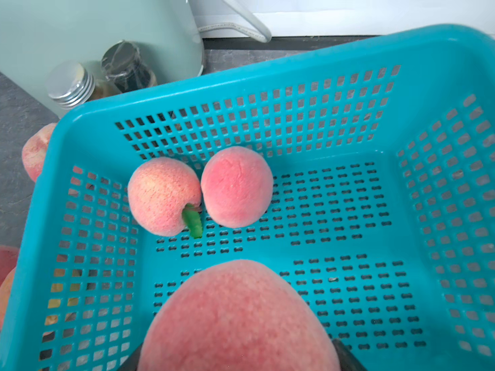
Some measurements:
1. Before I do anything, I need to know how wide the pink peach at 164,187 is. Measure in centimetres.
5.7 centimetres
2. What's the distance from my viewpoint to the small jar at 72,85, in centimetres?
20.0 centimetres
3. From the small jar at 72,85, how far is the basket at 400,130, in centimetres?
30.9 centimetres
